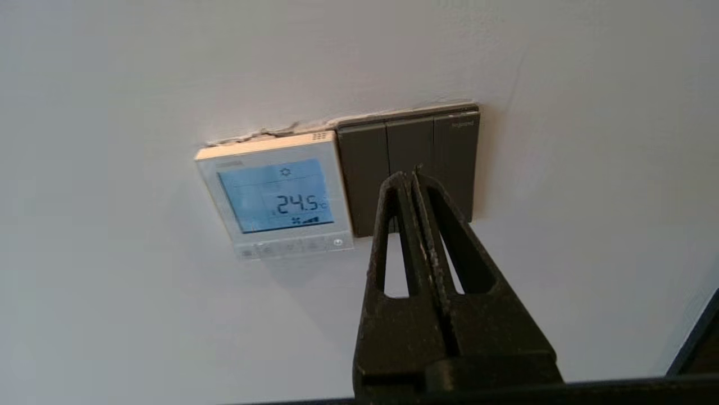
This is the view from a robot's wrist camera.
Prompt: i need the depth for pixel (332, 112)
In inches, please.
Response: 8.8 in

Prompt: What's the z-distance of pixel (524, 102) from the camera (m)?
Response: 0.226 m

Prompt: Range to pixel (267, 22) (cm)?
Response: 19.4 cm

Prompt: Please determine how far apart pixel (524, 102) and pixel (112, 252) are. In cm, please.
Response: 31.3 cm

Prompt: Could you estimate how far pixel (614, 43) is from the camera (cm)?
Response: 20.8 cm

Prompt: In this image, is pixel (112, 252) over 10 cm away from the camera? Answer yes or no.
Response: Yes

